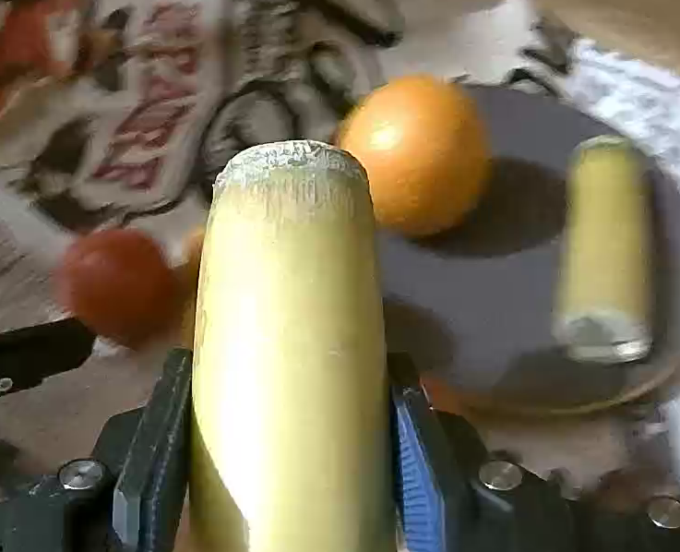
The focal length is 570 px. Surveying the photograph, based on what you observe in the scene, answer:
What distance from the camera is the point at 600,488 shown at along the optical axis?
0.182 meters

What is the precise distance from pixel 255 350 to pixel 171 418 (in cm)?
1.9

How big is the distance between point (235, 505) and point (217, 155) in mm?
236

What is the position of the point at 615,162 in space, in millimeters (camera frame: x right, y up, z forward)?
(130, 50, 240)

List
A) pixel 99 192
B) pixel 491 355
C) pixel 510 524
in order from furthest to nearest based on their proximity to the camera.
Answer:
pixel 99 192
pixel 491 355
pixel 510 524

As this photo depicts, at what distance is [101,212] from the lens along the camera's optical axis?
10.55 inches

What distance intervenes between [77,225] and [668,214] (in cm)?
29.4

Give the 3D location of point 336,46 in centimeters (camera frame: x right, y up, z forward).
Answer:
(0.0, 13.4, 31.7)

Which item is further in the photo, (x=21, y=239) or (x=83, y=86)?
(x=83, y=86)

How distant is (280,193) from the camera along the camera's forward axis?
11.2 centimetres

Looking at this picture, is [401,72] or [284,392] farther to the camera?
[401,72]

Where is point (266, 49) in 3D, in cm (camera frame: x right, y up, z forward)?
(-4.2, 13.2, 31.3)

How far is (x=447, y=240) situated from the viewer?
252mm

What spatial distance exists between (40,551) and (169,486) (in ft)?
0.081

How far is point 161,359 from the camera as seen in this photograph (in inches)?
8.52

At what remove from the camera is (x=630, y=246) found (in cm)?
20.5

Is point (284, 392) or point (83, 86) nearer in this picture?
point (284, 392)

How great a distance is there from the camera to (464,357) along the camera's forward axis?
0.687ft

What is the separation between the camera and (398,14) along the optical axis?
0.305m

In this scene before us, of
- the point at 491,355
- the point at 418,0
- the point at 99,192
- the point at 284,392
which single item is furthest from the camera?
the point at 418,0

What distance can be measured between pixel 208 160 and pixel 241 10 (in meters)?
0.087

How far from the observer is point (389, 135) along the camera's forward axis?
21.0 centimetres

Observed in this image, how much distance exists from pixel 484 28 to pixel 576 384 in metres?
0.219
